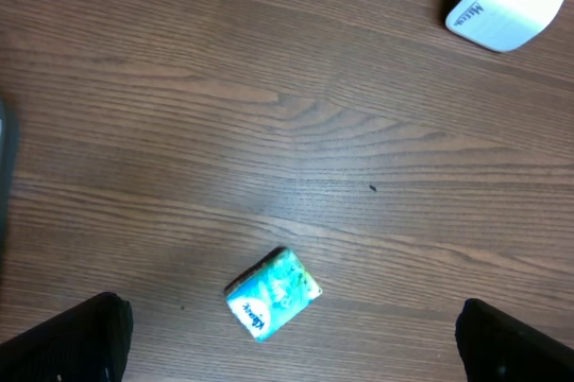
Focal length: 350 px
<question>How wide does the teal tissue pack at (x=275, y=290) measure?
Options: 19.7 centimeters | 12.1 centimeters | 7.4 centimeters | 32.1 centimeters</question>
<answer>7.4 centimeters</answer>
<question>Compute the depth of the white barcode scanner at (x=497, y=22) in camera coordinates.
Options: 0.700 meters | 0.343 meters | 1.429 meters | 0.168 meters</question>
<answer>0.343 meters</answer>
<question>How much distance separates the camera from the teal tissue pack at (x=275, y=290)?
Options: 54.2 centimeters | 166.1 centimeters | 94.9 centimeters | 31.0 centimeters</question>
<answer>31.0 centimeters</answer>
